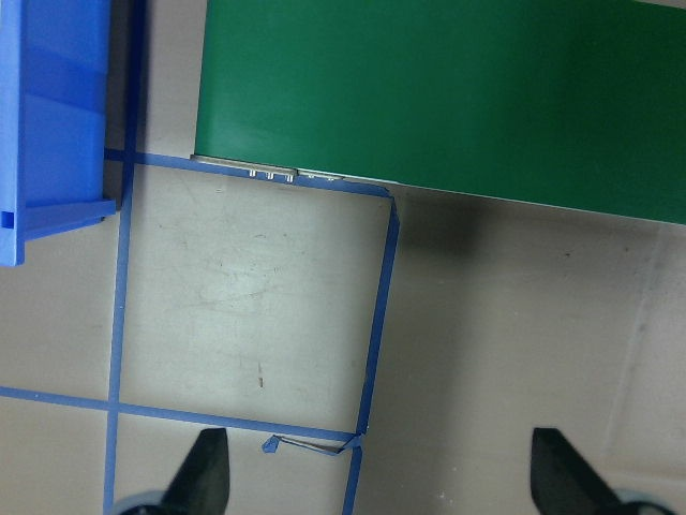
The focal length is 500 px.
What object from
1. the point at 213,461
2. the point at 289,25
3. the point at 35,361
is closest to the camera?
the point at 213,461

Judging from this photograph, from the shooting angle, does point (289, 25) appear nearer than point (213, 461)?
No

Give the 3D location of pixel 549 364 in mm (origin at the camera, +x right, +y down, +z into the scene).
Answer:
(194, 100, 473)

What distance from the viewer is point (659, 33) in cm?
35.4

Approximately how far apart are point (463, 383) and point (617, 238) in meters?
0.194

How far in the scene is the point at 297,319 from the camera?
0.466m

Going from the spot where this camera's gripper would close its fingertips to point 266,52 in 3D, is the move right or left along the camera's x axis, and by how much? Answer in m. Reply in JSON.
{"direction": "left", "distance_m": 0.069}

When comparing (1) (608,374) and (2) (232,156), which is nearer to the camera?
(2) (232,156)

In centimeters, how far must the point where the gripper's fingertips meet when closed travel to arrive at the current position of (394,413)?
33.7

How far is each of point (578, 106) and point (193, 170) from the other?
12.45 inches

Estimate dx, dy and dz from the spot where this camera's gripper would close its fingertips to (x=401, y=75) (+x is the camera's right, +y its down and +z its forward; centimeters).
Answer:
(2.8, -19.0, 19.8)

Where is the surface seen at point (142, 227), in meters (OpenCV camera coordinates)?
(-0.184, -0.029, 0.450)

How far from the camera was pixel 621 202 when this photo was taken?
0.373m

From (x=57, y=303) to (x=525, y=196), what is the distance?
42.3cm

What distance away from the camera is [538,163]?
0.369m

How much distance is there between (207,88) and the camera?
35.9 cm

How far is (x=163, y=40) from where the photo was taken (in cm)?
42.1

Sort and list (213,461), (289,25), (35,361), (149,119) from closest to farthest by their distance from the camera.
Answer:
(213,461) → (289,25) → (149,119) → (35,361)

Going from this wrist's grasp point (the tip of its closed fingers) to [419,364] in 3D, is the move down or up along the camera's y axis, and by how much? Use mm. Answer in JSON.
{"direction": "down", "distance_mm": 42}

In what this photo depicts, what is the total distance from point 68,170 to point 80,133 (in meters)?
0.033

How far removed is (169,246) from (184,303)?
55 millimetres

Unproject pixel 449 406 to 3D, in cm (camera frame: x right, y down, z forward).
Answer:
(10.0, 14.2, 48.1)

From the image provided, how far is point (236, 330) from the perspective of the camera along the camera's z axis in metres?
0.467

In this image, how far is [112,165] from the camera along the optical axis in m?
0.439

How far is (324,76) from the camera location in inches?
14.11

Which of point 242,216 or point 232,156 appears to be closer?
point 232,156

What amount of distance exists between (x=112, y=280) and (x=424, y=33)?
34.3cm
